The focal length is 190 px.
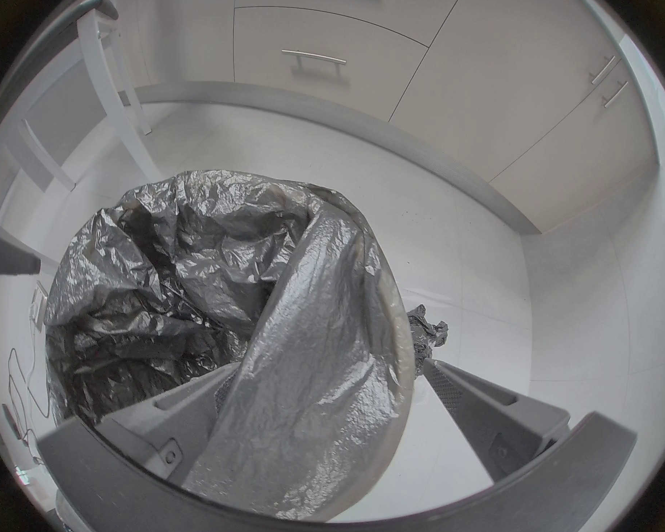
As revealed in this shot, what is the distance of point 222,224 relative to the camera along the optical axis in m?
0.096

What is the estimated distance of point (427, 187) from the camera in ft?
1.778

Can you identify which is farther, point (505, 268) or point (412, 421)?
point (505, 268)

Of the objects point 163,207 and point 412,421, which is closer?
point 163,207

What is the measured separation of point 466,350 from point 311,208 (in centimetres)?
51.5

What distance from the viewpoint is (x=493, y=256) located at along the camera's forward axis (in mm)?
530

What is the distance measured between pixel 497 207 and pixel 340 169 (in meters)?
0.658

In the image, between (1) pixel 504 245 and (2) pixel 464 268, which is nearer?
(2) pixel 464 268

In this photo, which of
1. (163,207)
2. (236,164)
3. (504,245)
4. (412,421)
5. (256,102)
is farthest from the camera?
(504,245)

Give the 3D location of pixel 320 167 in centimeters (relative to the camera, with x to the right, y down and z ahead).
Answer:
(-3.1, -25.5, 45.3)

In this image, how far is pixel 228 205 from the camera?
9.5cm

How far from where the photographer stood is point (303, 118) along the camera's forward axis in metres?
0.514

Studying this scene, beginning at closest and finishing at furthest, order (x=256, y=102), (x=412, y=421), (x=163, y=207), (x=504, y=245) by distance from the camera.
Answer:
(x=163, y=207), (x=412, y=421), (x=256, y=102), (x=504, y=245)

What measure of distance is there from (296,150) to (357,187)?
196 millimetres

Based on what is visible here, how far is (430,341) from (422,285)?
0.479ft

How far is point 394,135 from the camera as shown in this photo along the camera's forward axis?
487 millimetres

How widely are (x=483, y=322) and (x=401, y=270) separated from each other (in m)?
0.312

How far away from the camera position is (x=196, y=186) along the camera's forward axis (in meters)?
0.095

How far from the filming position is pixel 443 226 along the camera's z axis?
0.498 metres

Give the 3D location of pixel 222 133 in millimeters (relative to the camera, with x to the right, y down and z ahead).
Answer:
(-316, -382, 423)

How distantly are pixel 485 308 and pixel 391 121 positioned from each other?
590 millimetres

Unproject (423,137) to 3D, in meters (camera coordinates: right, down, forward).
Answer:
(0.254, -0.361, 0.433)

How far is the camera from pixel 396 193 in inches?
19.25
